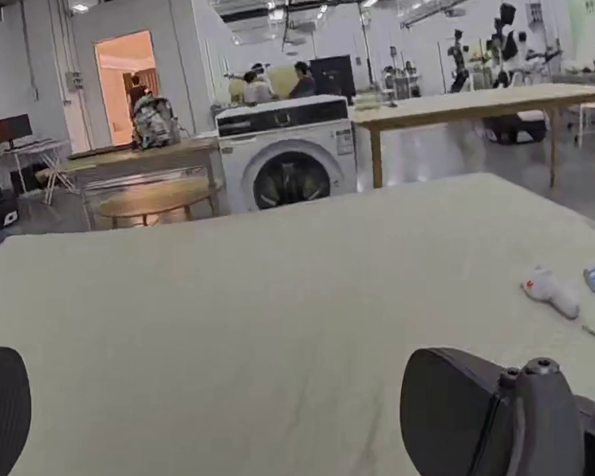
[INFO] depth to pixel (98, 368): 53.5 centimetres
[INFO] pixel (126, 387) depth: 49.7 centimetres
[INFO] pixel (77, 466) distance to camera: 35.7 centimetres
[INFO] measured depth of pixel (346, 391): 47.9 centimetres
